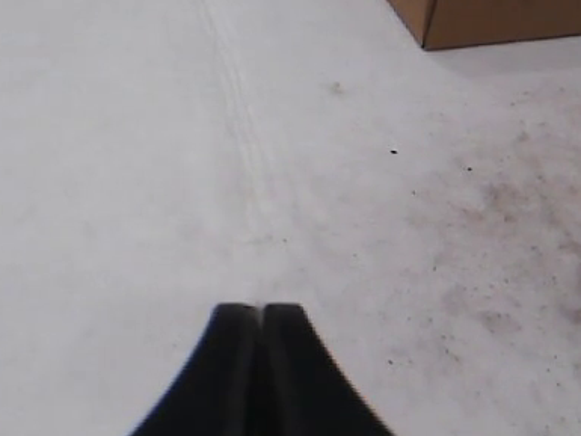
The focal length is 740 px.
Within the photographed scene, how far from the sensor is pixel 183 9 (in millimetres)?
435

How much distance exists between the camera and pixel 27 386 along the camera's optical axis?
0.821ft

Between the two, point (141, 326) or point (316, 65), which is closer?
point (141, 326)

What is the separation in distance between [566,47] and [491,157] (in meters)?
0.12

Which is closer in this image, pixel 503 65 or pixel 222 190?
pixel 222 190

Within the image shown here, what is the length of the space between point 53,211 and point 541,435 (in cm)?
20.0

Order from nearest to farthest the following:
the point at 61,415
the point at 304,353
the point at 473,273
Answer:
the point at 304,353 < the point at 61,415 < the point at 473,273

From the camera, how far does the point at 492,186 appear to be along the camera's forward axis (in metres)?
0.34

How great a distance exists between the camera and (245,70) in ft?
1.29

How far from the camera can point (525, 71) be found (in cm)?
41.0

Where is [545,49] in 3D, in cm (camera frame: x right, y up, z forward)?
(14.4, 9.6, 42.8)

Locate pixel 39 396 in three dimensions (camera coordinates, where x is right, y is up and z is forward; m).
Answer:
(-0.082, -0.058, 0.248)

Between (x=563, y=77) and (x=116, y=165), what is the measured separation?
243 mm

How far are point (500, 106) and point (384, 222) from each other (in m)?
0.11

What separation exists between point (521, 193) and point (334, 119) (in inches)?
3.65

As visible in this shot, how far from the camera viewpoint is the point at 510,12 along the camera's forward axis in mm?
413

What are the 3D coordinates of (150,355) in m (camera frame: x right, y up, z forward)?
(-0.049, -0.047, 0.262)

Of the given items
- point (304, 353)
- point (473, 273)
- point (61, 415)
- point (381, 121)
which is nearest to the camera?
point (304, 353)

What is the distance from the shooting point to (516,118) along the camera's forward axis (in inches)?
14.89

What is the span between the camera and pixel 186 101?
369 mm

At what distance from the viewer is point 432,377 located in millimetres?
265

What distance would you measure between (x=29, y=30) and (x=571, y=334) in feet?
1.04

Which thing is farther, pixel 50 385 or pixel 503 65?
pixel 503 65
